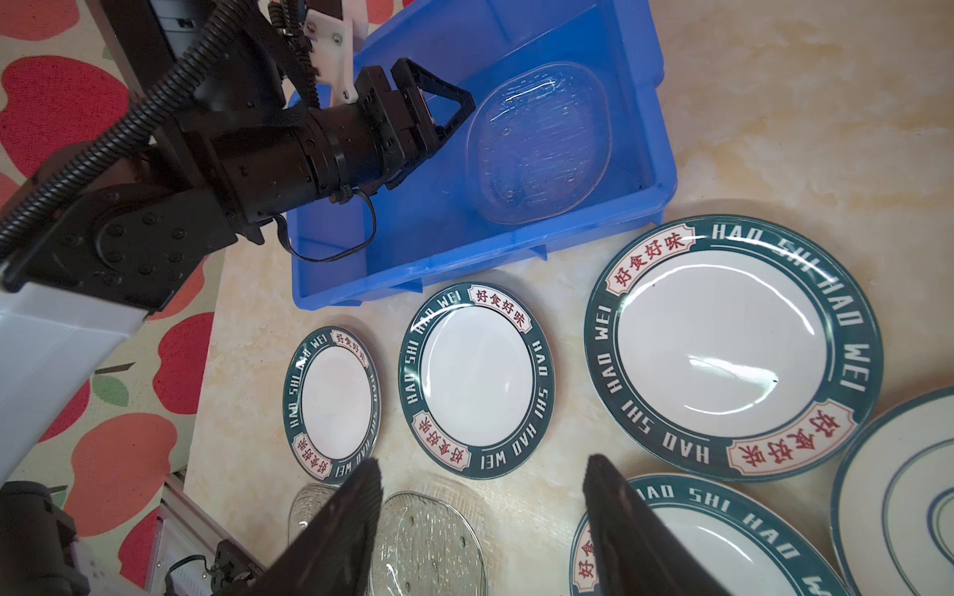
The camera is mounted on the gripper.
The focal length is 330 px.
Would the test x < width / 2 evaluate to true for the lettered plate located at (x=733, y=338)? No
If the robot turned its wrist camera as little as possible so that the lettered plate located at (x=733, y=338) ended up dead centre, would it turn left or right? Right
